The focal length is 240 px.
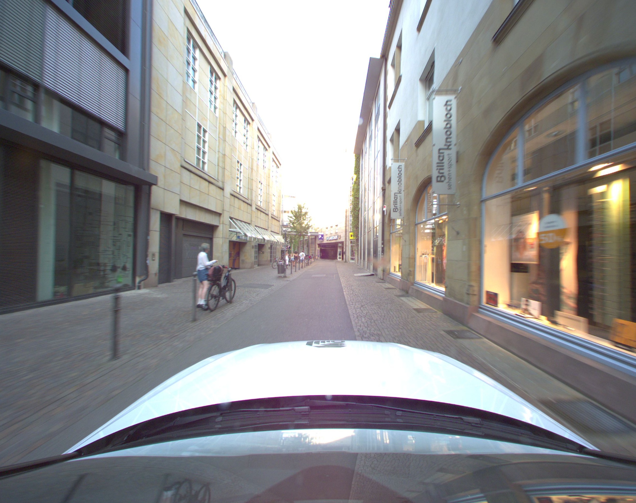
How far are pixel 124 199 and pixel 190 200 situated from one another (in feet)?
11.4

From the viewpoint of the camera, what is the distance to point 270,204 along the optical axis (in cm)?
2614

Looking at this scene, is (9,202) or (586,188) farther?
(9,202)

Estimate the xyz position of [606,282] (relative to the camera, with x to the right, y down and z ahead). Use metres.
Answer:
(3.48, 0.39, 2.91)

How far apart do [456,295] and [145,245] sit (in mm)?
10337

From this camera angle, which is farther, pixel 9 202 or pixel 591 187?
pixel 9 202

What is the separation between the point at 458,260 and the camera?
5.16m

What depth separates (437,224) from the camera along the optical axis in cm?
741

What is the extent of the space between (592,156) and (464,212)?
2.31 metres

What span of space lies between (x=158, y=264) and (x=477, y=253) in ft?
36.8

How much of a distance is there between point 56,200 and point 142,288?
3676mm

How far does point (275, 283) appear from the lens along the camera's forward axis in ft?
39.8

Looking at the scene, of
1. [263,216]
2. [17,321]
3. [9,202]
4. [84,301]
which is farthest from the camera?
[263,216]

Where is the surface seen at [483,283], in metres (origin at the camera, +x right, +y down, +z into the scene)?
(3.17, 0.65, 4.68)

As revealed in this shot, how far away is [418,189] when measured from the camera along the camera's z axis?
313 inches

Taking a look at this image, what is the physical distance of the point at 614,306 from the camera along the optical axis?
281 centimetres

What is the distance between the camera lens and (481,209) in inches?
186

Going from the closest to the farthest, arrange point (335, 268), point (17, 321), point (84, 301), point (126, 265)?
point (17, 321)
point (84, 301)
point (126, 265)
point (335, 268)

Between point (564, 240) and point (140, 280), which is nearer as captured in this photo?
point (564, 240)

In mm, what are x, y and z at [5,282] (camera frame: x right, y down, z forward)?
(-7043, 698, 5285)

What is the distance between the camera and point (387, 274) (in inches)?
492

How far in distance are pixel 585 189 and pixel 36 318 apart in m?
9.79

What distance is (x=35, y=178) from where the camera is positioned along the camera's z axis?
5.82 m
